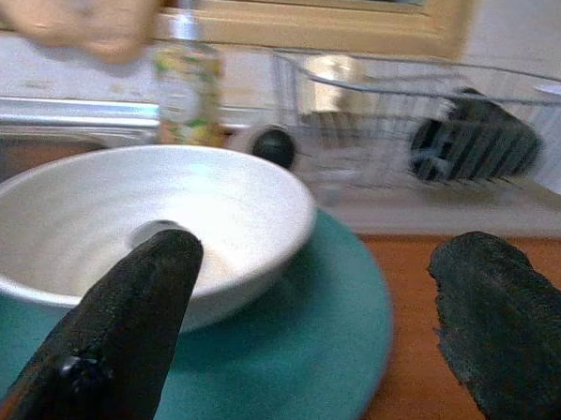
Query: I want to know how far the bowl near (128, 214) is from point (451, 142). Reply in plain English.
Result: Taking depth into account, the bowl near (128, 214) and point (451, 142) are 305 millimetres apart.
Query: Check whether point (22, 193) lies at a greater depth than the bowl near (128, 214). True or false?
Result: False
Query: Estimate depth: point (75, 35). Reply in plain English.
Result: The distance between the lens and point (75, 35) is 516 millimetres.
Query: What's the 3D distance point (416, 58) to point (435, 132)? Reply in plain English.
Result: Point (435, 132) lies at a distance from point (416, 58) of about 274 millimetres.
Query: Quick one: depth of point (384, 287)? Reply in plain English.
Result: Relative to the camera, point (384, 287) sits at a depth of 205 millimetres.
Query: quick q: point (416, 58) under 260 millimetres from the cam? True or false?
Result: False
